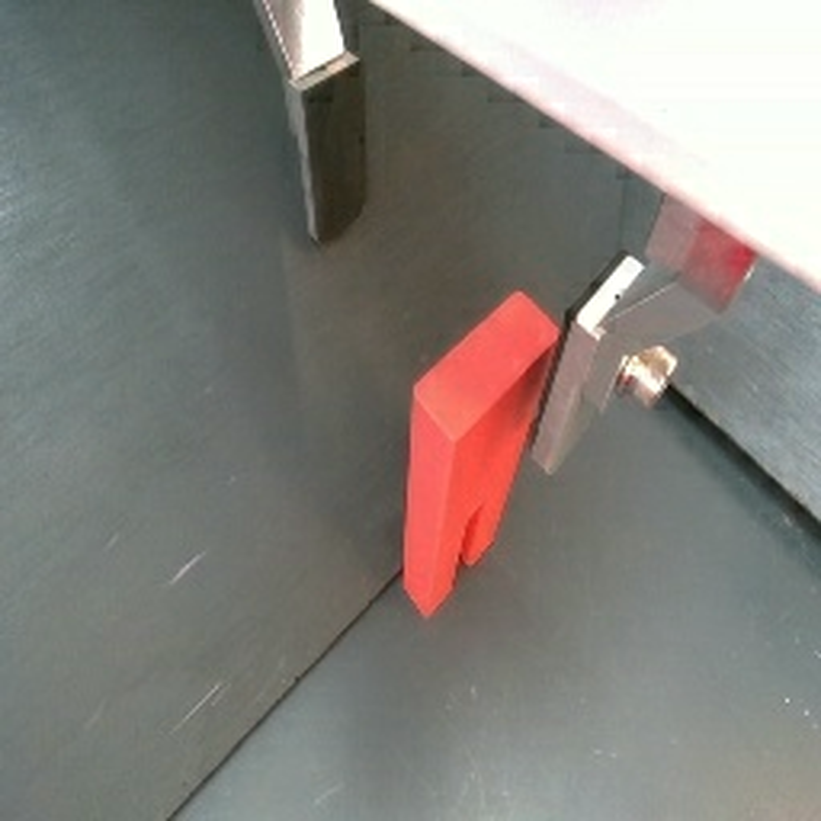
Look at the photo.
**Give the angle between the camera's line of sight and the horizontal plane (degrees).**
55

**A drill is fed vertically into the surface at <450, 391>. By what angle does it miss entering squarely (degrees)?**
1

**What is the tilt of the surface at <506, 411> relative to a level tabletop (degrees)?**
90

